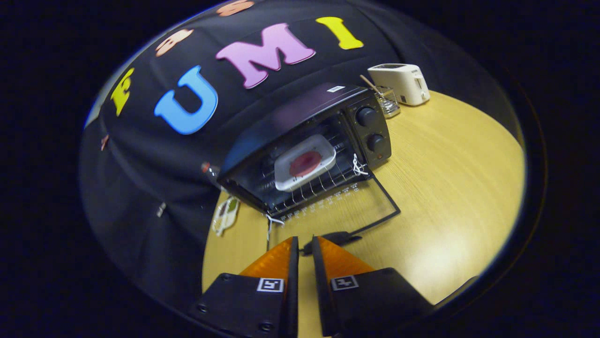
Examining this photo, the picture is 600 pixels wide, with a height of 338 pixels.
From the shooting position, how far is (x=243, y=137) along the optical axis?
1.157 ft

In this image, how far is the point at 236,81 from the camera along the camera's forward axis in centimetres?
46.4

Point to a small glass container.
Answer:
[389, 101]

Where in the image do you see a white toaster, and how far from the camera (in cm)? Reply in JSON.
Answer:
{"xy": [401, 83], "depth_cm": 32.3}

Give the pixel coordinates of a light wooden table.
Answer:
[445,155]

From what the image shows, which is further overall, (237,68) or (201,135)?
(201,135)

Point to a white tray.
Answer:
(304, 162)

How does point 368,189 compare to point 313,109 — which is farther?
point 368,189

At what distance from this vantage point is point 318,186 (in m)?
0.322

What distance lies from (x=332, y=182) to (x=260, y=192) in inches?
6.43

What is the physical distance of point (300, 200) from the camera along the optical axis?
32.6 cm

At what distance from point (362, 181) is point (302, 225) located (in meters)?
0.175

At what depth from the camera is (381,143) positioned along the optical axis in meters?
0.256

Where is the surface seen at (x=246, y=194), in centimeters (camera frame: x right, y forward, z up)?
(-11.8, 29.8, -4.5)

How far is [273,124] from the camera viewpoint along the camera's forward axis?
0.923 ft

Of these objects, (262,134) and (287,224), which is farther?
(287,224)

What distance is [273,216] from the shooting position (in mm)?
346

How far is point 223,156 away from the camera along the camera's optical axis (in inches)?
25.34

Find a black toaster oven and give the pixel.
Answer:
[304,141]

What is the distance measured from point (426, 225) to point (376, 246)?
0.314 ft

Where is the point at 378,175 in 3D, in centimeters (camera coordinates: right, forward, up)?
(16.3, 31.0, -0.2)

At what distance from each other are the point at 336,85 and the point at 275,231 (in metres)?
0.412
